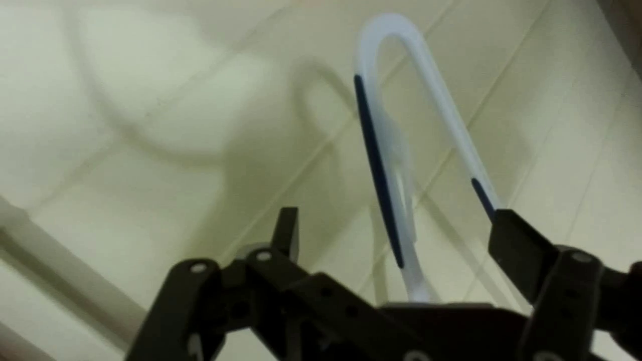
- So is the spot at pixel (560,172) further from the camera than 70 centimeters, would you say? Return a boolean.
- false
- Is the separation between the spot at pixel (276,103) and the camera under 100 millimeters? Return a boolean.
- false
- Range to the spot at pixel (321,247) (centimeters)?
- Close to 23.6 centimeters.
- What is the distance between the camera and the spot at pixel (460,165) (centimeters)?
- Estimated at 31.6 centimeters.
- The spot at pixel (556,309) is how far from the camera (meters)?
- It's roughly 0.086 meters from the lens.
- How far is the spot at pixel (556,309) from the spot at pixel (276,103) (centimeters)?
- My estimate is 19.1 centimeters.
